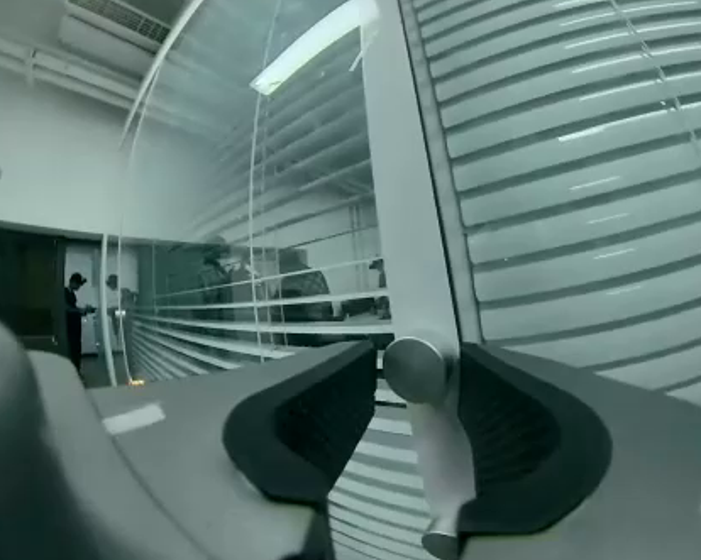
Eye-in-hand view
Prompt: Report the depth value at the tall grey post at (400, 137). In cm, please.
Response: 11.4

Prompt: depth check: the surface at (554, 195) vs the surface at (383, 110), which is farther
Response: surface at (383, 110)

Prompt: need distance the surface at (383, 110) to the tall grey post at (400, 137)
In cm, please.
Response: 2.1

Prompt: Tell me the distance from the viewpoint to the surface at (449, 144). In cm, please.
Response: 11.5

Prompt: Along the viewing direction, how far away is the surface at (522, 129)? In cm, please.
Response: 9.6

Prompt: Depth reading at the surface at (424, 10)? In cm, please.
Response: 10.5

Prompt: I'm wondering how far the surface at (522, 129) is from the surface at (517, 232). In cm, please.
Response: 5.7

